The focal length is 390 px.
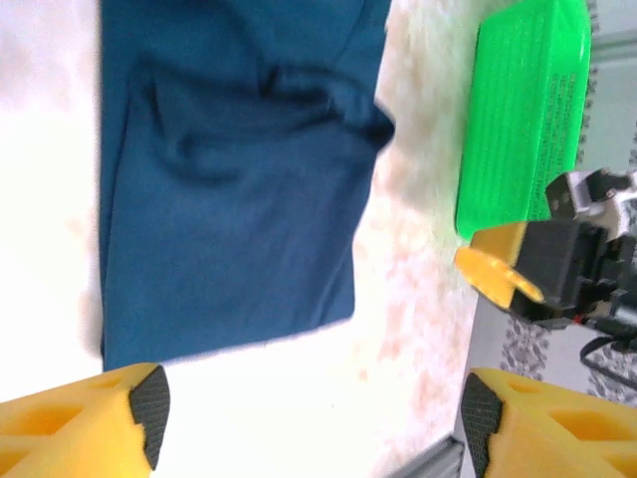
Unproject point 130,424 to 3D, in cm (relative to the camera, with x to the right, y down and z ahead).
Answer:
(-3.6, 3.6, 7.6)

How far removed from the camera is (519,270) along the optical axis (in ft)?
0.871

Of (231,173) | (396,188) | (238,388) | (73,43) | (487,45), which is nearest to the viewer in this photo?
(73,43)

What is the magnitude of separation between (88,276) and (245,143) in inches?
4.61

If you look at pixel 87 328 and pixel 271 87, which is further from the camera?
pixel 271 87

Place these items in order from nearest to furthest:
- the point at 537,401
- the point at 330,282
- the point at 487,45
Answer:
the point at 537,401 → the point at 330,282 → the point at 487,45

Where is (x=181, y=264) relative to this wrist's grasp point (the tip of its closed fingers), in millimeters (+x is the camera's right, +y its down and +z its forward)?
(-78, -21, 138)

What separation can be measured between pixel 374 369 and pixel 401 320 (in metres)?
0.070

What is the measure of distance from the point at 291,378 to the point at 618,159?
64.6 centimetres

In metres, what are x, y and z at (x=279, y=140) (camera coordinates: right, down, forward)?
(-0.022, -0.068, 0.263)

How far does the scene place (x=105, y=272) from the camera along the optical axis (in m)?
0.202

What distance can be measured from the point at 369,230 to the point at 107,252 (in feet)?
0.833

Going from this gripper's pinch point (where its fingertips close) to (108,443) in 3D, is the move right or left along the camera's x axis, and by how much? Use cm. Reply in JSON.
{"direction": "left", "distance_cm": 3.6}

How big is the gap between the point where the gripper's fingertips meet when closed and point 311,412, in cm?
29.5

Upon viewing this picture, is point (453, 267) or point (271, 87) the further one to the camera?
point (453, 267)

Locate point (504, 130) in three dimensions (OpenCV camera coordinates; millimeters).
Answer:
(243, -141, 491)

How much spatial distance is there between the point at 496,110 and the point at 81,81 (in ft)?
1.564

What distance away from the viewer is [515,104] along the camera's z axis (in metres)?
0.481

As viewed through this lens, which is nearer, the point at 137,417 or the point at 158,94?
the point at 137,417

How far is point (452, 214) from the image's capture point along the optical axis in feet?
1.771

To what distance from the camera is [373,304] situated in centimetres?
41.8

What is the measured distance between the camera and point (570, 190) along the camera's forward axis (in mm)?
311

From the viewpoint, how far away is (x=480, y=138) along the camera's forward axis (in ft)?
1.693

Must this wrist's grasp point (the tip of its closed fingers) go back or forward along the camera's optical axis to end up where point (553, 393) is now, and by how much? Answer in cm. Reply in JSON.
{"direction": "back", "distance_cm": 1.8}

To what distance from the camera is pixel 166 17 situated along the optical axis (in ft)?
0.672

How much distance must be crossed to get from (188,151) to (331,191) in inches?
5.27

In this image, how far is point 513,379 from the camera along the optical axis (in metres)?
0.083
